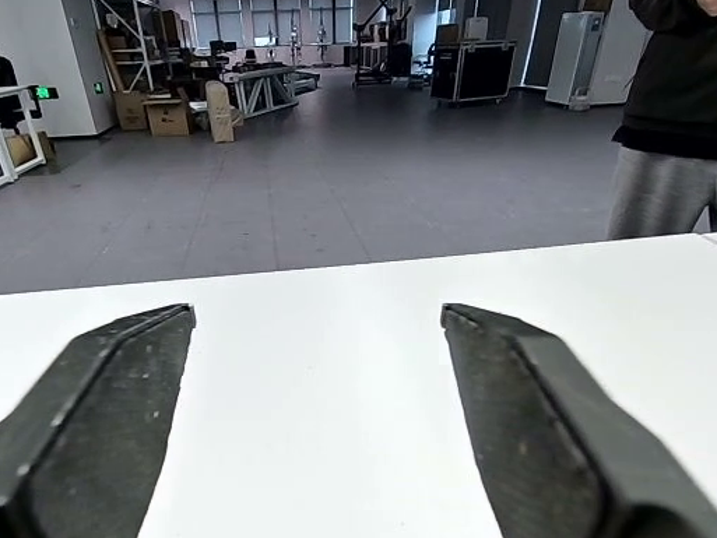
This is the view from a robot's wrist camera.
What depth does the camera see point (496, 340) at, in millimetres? I'd estimate 75 mm.
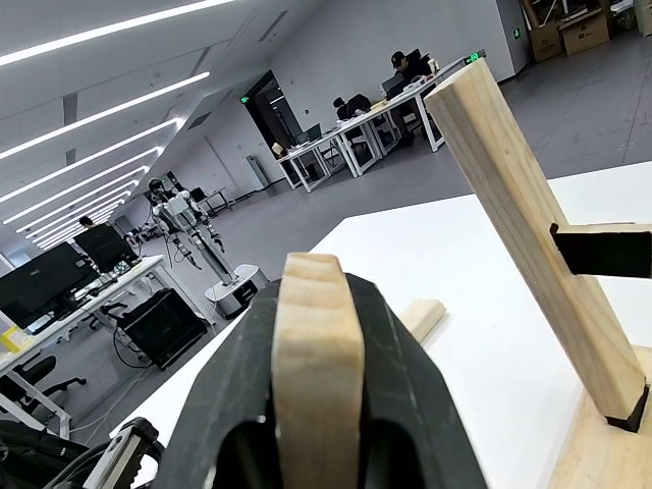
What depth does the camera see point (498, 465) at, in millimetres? I'd estimate 213 mm.
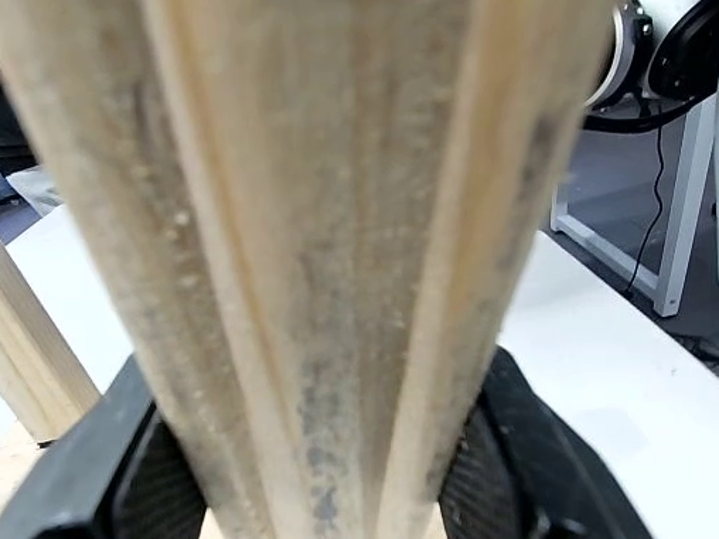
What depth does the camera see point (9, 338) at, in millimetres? I'd estimate 173 mm.
